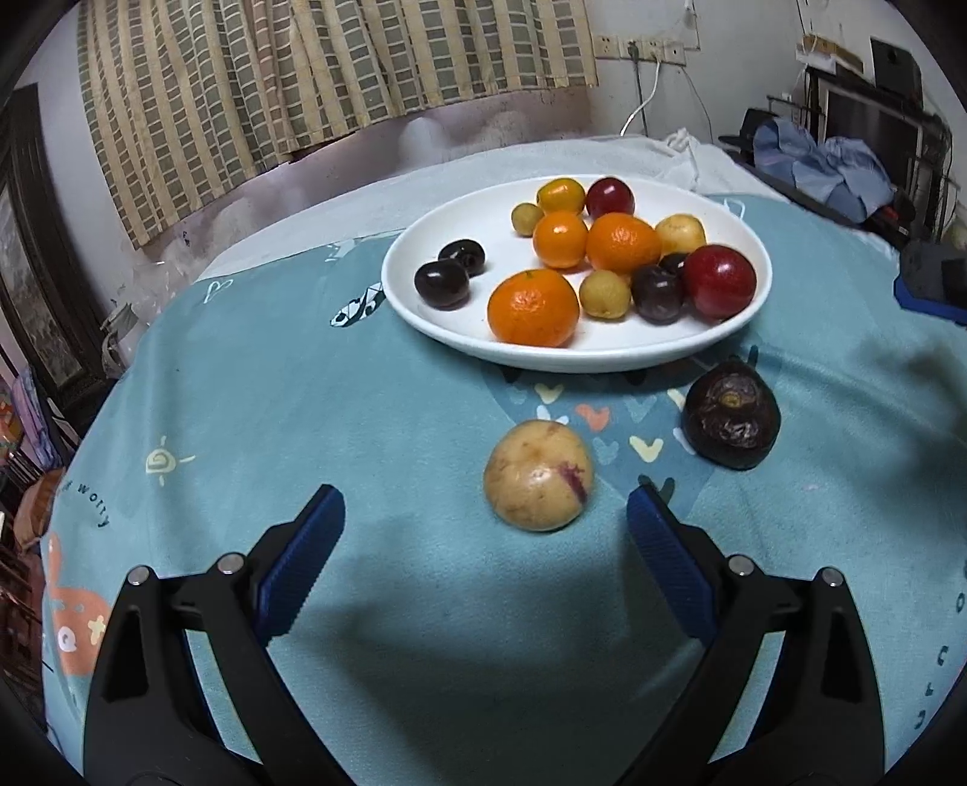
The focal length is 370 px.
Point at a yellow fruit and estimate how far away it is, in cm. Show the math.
Position in the image: (538, 476)
Edges: (516, 528), (563, 425)
Span in the image = sqrt((563 - 516)**2 + (528 - 425)**2) = 113 px
True span ~ 3.9 cm
Depth = focal length * true span / span in the image = 370 * 3.9 / 113 = 12.8 cm
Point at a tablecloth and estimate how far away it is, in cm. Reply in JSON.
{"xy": [303, 393], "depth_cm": 20.7}
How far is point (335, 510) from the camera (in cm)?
10.1
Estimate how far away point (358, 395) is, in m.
0.196
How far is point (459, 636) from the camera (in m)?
0.106
